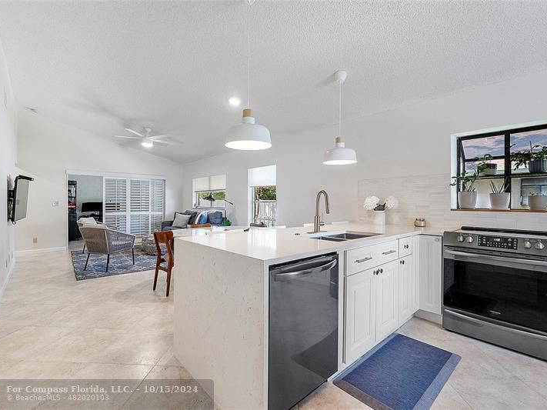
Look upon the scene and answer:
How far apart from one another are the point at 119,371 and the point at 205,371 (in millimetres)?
709

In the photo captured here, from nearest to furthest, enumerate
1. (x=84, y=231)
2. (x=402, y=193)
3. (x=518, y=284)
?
1. (x=518, y=284)
2. (x=402, y=193)
3. (x=84, y=231)

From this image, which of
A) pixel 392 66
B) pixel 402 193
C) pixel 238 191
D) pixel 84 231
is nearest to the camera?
pixel 392 66

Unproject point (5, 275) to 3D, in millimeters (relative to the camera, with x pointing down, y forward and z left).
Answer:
(1003, 3709, 3802)

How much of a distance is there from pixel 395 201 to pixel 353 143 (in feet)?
3.63

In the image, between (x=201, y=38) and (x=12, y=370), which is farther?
(x=201, y=38)

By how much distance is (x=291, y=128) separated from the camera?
4.51 metres

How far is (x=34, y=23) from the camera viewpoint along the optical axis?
2.64m

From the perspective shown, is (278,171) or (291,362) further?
(278,171)

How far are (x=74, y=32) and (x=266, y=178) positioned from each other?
3.71m

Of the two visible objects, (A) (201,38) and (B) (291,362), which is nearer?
(B) (291,362)

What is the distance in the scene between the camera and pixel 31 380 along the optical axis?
1772 millimetres

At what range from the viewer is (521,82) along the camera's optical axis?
2.59 meters

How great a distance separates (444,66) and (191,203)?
7150mm

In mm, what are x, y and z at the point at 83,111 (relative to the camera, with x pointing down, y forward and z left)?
(-1780, 5027, 3639)

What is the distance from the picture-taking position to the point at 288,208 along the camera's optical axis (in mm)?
4983

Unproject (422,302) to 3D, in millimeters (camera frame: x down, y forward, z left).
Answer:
(996, 2703, -1520)

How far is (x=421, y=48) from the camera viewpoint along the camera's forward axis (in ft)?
7.63

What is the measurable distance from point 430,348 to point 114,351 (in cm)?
261

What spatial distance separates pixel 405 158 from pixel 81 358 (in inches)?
152

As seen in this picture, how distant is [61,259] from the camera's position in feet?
17.7

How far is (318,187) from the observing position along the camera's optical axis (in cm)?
442

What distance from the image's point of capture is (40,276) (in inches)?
165
